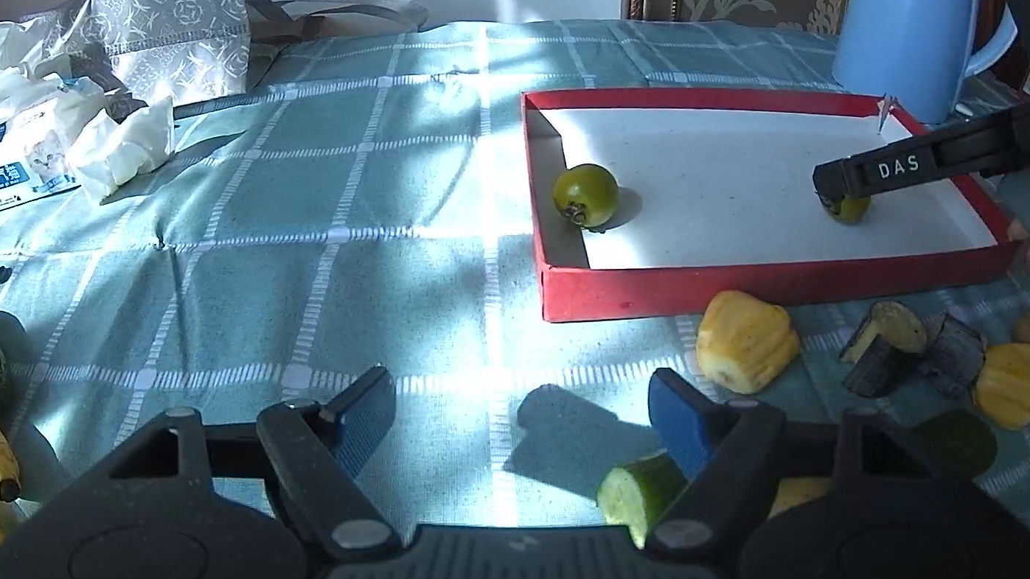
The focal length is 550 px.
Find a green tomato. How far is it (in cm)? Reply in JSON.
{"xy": [587, 188], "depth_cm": 28.7}
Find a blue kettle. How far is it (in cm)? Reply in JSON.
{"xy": [907, 36], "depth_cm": 41.5}
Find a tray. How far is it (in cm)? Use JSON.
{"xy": [718, 209], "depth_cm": 31.8}
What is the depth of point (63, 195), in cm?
34.7
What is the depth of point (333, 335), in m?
0.245
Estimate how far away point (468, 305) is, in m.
0.263
